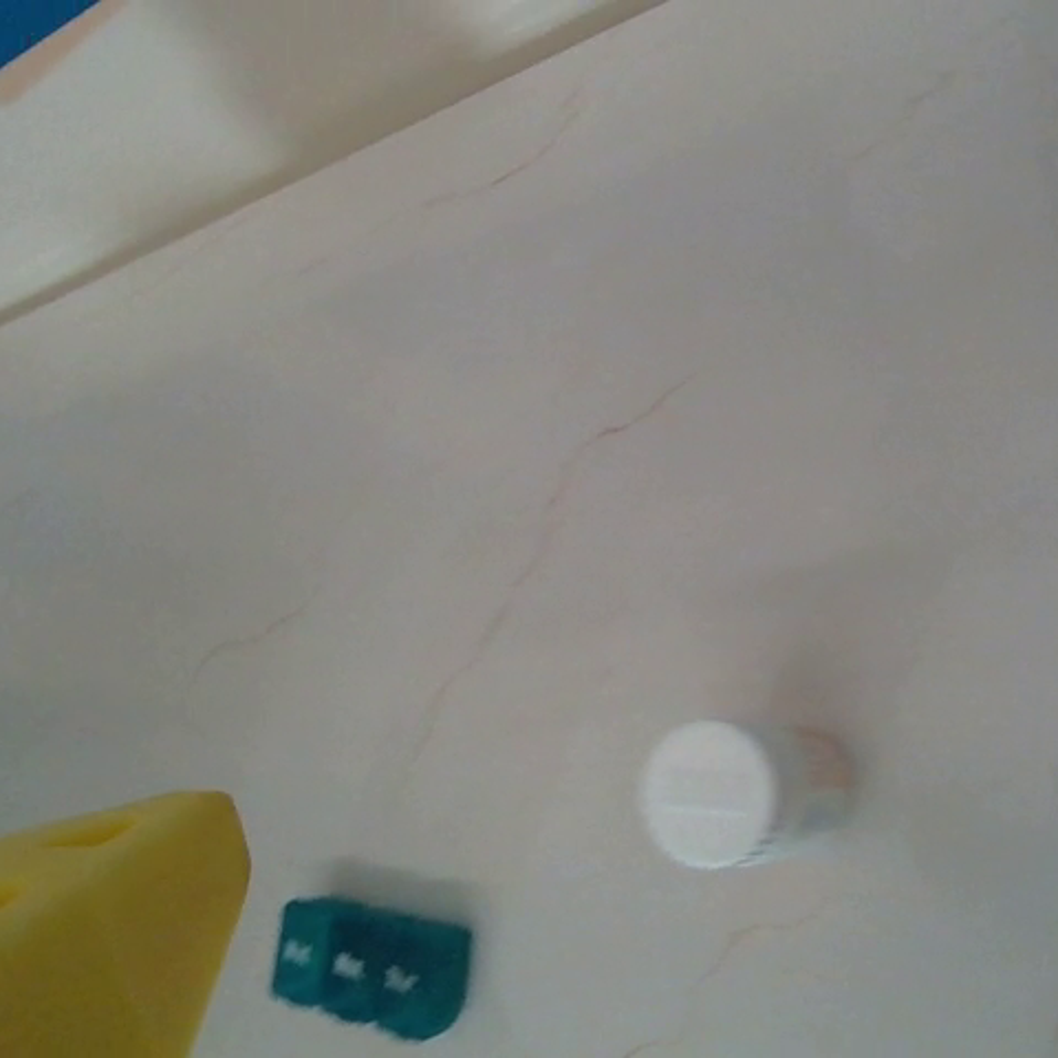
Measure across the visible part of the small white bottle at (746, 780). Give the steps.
Physical size ≈ 3.7 cm
Endpoints: (746, 726), (746, 865)
Apparent size = 865 − 726 = 139 px
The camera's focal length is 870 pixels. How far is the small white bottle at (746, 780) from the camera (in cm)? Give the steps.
Depth = focal length × physical size / apparent size = 870 × 3.7 / 139 = 23.2 cm
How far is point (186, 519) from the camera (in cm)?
49.9
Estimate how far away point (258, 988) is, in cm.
39.0
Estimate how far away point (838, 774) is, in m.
0.296
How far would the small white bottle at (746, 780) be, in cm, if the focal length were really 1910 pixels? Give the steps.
Depth = focal length × physical size / apparent size = 1910 × 3.7 / 139 = 50.8 cm
